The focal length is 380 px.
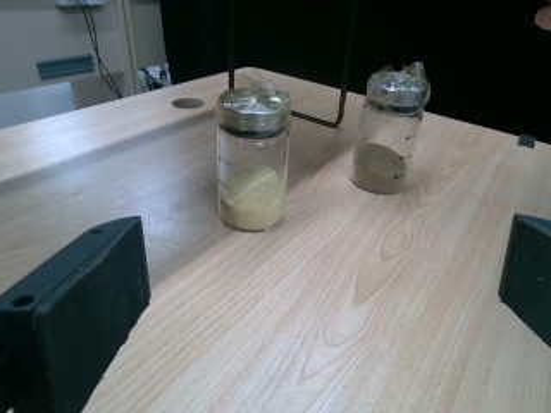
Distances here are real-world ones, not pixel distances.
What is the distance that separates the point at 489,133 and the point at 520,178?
0.639ft

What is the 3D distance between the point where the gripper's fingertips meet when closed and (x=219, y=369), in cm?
19.9

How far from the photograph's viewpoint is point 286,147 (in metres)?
0.391

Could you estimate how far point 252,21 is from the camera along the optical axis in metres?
1.474

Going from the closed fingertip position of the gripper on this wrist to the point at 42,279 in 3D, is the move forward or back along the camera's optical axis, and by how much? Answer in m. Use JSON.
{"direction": "back", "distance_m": 0.049}

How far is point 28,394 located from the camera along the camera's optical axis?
0.060 metres

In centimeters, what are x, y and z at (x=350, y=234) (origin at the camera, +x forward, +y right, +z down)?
(41.8, 8.4, 3.2)

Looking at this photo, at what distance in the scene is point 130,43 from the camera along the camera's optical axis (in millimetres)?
1680

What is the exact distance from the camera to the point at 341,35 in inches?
51.61

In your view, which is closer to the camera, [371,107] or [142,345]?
[142,345]

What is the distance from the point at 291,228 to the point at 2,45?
1.490 meters

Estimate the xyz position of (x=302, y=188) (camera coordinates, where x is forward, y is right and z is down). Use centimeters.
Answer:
(50.0, 3.6, -2.4)

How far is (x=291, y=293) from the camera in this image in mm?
338

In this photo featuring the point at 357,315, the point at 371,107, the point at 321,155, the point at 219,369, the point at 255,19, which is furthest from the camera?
the point at 255,19

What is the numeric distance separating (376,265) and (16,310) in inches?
13.93

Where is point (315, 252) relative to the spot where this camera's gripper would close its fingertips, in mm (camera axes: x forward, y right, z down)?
(276, 30, 39)

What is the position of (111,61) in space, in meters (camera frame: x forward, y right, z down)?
(1.665, -0.725, -0.643)

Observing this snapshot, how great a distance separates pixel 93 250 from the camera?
7.4cm

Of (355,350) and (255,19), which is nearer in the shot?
(355,350)

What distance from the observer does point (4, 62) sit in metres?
1.381

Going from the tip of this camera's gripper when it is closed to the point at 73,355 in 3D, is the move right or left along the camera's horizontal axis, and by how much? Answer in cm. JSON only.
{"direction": "left", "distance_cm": 4.6}

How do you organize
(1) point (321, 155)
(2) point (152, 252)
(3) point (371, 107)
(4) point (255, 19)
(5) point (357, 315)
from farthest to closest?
1. (4) point (255, 19)
2. (1) point (321, 155)
3. (3) point (371, 107)
4. (2) point (152, 252)
5. (5) point (357, 315)

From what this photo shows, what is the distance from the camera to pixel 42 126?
2.012 feet

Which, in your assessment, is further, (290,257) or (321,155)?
(321,155)

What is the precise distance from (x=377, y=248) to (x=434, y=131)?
1.363 ft

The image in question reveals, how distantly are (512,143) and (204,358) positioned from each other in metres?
0.684

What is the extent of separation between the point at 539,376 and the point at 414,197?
0.855 feet
